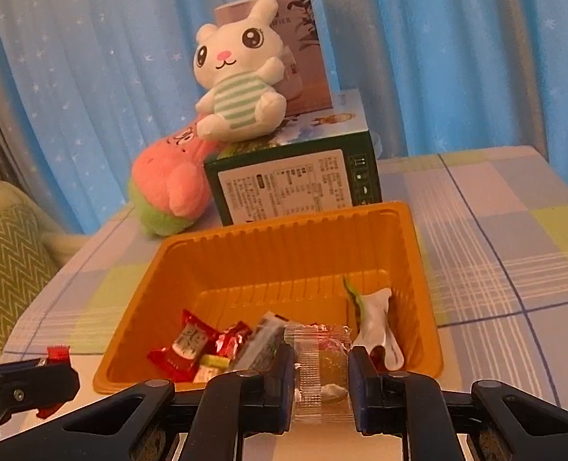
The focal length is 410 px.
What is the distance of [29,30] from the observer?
39.83 inches

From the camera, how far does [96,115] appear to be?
42.88 inches

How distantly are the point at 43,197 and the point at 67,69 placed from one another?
53.5cm

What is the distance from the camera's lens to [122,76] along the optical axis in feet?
3.127

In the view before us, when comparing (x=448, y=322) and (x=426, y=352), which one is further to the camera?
(x=448, y=322)

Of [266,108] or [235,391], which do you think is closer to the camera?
[235,391]

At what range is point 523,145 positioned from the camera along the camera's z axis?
634 millimetres

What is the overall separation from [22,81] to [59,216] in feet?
1.735

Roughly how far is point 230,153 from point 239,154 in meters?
0.016

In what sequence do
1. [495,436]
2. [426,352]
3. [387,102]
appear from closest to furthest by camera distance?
[495,436] < [426,352] < [387,102]

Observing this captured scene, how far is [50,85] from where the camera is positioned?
1.106m

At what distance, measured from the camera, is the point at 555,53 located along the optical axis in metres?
0.557

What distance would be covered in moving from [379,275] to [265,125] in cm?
22.2

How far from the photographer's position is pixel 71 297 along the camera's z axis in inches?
21.84

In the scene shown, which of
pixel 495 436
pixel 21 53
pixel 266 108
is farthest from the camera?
pixel 21 53

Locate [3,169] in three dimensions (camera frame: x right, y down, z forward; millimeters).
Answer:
(-1089, -252, 1321)

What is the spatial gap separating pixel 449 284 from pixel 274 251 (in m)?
0.186

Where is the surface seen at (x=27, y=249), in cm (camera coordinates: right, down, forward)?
(-82.4, 4.8, 114.3)

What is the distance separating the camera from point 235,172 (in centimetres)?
49.6

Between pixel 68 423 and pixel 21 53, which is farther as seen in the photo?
pixel 21 53

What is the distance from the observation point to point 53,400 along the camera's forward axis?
0.520 feet

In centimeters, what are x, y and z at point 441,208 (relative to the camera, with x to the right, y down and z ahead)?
(20.5, -3.0, 51.3)

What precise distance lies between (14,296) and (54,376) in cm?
117.2
